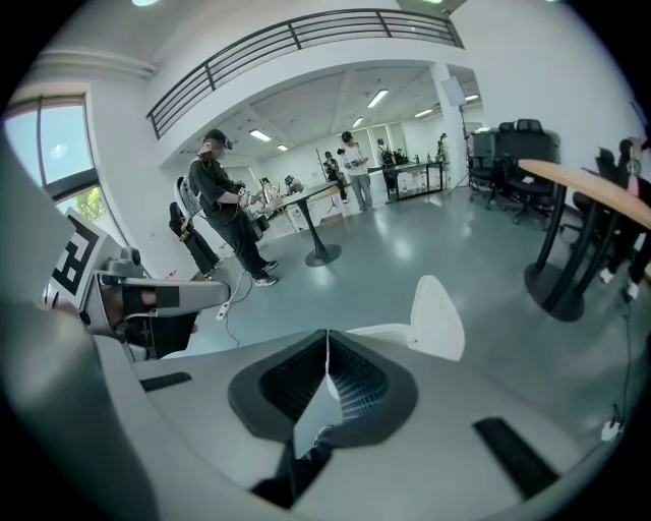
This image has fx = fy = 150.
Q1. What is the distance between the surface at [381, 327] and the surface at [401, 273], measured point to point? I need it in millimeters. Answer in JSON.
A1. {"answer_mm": 819}

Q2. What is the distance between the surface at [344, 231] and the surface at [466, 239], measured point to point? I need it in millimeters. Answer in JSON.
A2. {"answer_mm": 1433}

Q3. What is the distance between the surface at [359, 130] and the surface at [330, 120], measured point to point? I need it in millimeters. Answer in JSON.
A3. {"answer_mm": 2119}

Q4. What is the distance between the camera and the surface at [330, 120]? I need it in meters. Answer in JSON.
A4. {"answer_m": 4.147}

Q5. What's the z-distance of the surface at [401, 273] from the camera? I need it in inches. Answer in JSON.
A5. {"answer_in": 44.8}

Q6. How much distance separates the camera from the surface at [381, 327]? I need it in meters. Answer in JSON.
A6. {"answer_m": 0.436}

